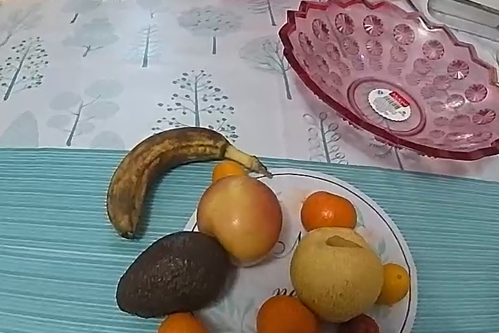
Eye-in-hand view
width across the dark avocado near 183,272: 5.3 centimeters
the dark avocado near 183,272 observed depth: 28.1 centimeters
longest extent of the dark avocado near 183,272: 8.1 centimeters
